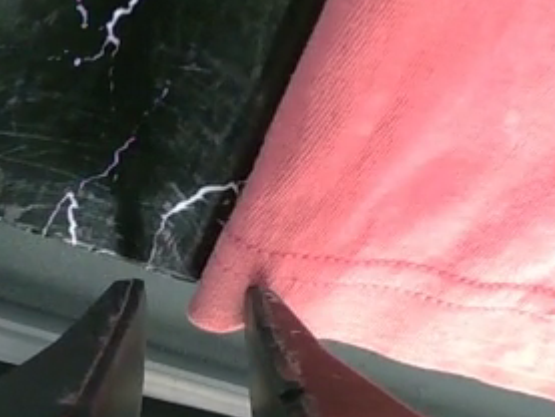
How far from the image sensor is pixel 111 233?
0.147 metres

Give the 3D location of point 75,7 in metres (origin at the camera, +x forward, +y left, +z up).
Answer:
(0.121, 0.032, 0.032)

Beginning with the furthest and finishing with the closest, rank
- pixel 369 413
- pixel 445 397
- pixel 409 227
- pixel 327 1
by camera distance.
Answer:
pixel 445 397, pixel 409 227, pixel 327 1, pixel 369 413

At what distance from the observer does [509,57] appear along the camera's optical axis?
137mm

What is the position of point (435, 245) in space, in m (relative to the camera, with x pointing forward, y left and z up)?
(0.154, -0.030, -0.007)

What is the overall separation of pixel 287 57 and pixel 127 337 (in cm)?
5.3

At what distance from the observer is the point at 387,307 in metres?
0.155

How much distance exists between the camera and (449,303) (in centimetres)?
15.7

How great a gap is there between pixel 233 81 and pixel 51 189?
39 millimetres

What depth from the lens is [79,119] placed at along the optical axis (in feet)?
0.435

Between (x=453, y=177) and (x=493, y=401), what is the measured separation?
6.7 cm

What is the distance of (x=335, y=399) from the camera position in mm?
93

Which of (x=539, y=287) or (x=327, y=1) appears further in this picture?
(x=539, y=287)

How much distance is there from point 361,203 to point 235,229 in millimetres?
24

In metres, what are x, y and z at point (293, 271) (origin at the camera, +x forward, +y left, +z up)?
(0.150, -0.003, -0.012)

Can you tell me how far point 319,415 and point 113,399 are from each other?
0.031 metres

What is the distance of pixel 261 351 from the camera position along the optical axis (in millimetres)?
121

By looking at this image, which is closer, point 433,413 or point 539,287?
point 539,287

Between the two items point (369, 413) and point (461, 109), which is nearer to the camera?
point (369, 413)

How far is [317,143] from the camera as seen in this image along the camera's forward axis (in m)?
0.139

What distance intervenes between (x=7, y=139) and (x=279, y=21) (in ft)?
0.167

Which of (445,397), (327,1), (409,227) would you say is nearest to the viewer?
(327,1)

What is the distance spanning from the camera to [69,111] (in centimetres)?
13.1
